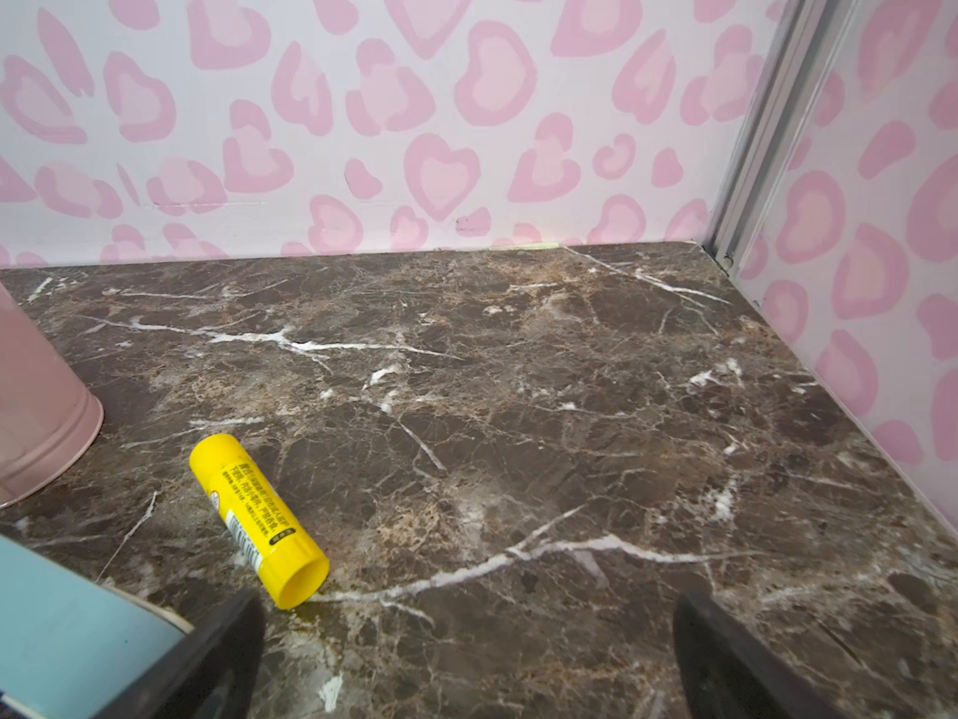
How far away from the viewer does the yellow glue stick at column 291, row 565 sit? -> 179 millimetres.
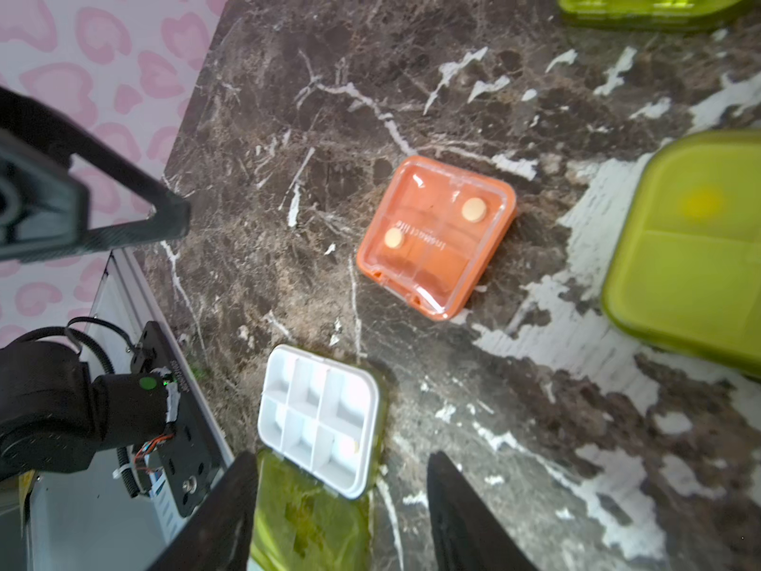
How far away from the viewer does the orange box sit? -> 162 millimetres.
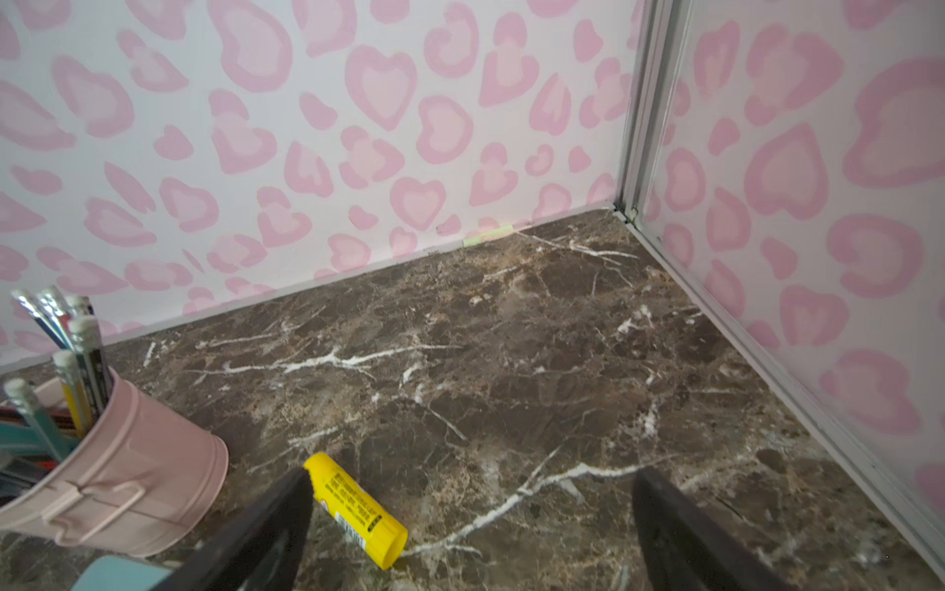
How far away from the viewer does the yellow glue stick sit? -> 233 millimetres.
